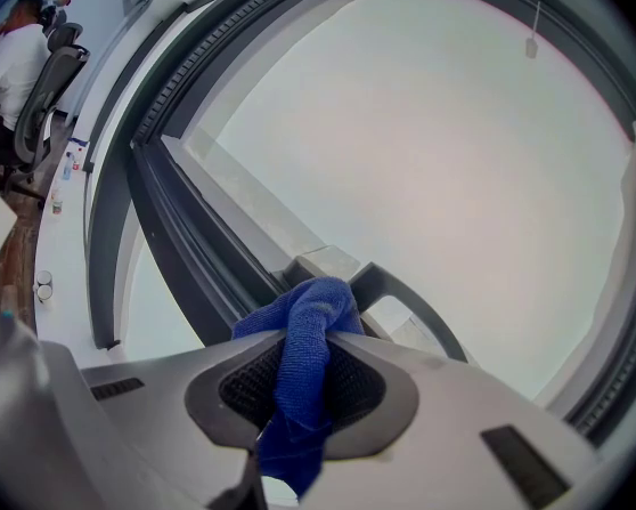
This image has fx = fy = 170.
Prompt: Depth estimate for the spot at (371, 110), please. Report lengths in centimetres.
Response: 15.2 cm

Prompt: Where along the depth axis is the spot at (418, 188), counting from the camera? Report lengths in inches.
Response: 5.8 in

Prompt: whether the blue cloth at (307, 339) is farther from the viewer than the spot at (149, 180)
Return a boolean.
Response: false

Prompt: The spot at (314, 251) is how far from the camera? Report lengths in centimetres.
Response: 17.7 cm

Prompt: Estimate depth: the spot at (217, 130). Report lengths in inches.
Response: 8.3 in

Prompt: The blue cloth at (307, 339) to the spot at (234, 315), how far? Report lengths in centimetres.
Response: 6.3 cm

